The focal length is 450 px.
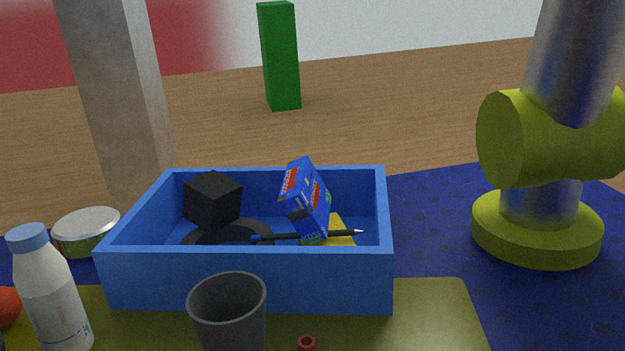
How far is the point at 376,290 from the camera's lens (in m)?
0.440

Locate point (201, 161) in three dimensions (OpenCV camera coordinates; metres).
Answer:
(-0.631, -0.081, 2.569)

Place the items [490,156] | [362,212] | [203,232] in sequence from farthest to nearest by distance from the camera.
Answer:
[362,212], [203,232], [490,156]

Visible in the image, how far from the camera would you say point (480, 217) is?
54.1cm

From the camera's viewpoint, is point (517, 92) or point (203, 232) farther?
point (203, 232)

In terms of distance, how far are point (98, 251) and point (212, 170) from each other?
6.92 inches

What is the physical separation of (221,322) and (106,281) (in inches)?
7.40

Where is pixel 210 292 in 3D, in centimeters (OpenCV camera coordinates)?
(-9.0, 10.4, 40.1)

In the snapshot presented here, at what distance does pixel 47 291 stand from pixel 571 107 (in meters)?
0.507

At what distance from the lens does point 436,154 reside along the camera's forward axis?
96.11 inches

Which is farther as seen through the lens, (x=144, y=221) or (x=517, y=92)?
(x=144, y=221)

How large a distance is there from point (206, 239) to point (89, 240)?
14.6cm

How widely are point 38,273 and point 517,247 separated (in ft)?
1.545

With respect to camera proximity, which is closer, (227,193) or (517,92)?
(517,92)

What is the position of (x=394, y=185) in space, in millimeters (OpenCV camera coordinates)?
(128, 16, 706)

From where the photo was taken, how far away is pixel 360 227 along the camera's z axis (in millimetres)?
597

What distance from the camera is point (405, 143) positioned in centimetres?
261.1

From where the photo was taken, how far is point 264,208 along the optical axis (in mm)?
632

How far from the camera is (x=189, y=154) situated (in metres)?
2.676

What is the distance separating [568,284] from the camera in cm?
47.7

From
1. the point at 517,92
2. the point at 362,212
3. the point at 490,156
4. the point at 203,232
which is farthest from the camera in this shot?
the point at 362,212

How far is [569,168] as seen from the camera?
18.18 inches

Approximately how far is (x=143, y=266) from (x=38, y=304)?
9.5 centimetres
